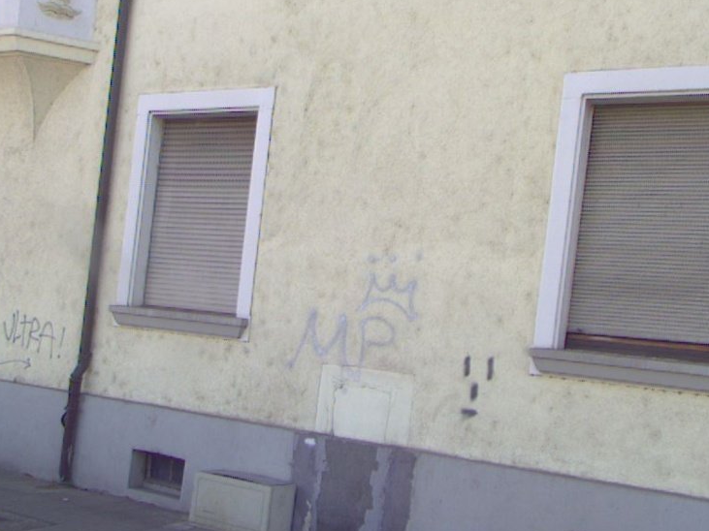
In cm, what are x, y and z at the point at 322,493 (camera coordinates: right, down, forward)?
(-26, 173, 744)

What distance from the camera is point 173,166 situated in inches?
353

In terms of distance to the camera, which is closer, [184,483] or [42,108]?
[184,483]

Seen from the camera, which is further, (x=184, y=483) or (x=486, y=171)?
(x=184, y=483)

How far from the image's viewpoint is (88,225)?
916 centimetres

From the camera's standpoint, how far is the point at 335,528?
734 cm

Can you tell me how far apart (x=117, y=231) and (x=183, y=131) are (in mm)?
1094

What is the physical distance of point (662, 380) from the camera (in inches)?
251

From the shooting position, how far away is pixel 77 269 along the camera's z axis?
9.13m

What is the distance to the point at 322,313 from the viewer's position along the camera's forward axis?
7.78m

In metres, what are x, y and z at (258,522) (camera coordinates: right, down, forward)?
(-0.74, 1.91, 7.21)

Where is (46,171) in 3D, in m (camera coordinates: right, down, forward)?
(-3.07, -0.89, 9.52)

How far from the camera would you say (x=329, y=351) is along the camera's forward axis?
7.67m

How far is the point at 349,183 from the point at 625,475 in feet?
9.97

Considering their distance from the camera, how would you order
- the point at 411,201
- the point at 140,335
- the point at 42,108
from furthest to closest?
the point at 42,108 > the point at 140,335 > the point at 411,201

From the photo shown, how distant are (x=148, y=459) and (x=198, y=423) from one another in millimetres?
797

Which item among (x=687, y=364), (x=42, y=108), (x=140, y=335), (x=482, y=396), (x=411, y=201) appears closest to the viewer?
(x=687, y=364)

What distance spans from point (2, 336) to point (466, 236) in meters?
5.02

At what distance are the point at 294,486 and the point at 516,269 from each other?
7.83ft

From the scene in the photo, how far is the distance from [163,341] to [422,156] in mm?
2848

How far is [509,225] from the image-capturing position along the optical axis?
714 cm

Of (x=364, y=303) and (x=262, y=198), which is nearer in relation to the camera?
(x=364, y=303)

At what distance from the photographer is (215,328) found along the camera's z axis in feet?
26.7
